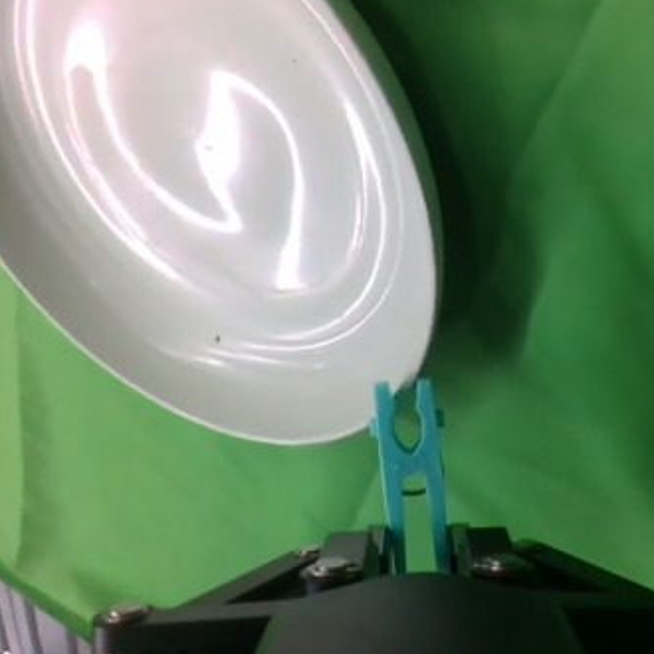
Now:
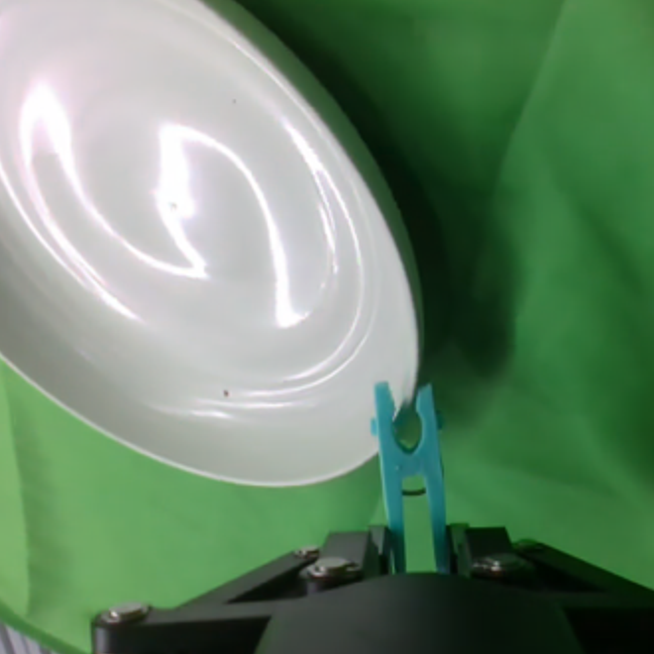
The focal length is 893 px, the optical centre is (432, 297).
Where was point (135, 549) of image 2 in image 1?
[128, 510]
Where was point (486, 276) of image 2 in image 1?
[501, 261]
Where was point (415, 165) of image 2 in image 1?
[443, 144]
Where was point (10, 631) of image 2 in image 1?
out of view
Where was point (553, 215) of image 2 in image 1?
[574, 205]
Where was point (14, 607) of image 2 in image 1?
[4, 558]
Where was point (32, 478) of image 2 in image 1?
[35, 428]
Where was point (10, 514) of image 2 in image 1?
[10, 463]
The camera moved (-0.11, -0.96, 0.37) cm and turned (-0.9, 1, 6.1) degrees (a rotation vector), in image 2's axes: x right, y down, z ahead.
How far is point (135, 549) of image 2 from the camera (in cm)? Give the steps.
In image 1: (128, 510)
Lens distortion: small
Without the rotation = (128, 510) rotated by (0.9, -1, -6.1) degrees = (135, 528)
Disparity in y = 528 - 549 = -21 px
Pixels from centre = 528 - 297 = 231 px
Depth = (focal length × move down - pixels from centre × move ahead) / disparity = (893 × (-0.96) - 231 × 0.37) / (-21) = (-857.28 - 85.47) / (-21) = -942.75 / (-21) = 44.9 cm
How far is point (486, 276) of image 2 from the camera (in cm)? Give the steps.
In image 1: (501, 261)
Lens distortion: small
Without the rotation = (501, 261) rotated by (0.9, -1, -6.1) degrees = (480, 241)
Disparity in y = 241 - 276 = -35 px
Pixels from centre = 241 - 297 = -56 px
Depth = (focal length × move down - pixels from centre × move ahead) / disparity = (893 × (-0.96) - (-56) × 0.37) / (-35) = (-857.28 - (-20.72)) / (-35) = -836.56 / (-35) = 23.9 cm
